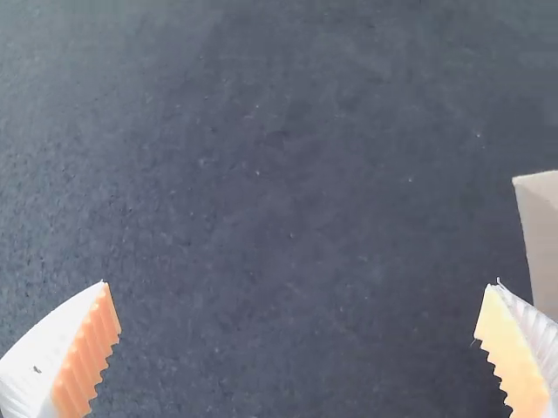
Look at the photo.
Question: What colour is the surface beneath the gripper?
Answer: Dark bluish grey

Question: Please determine whether the point at (197, 243) is closer to the camera than the spot located at (539, 225). Answer yes or no.
Answer: no

Question: how far the point at (264, 115) from the spot located at (539, 225)
(in cm) Leave out the unit.
Answer: 21.0

Question: Determine whether the point at (264, 115) is positioned farther from the camera than the point at (133, 266). Answer yes or no.
Answer: yes

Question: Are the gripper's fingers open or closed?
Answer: The gripper's fingers are open, with a wide gap between them.

Question: Find the depth of the point at (8, 293). (in cm) Leave out the unit.
Answer: 27.4

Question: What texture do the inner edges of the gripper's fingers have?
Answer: The inner edges are ridged, with a row of saw-like teeth.

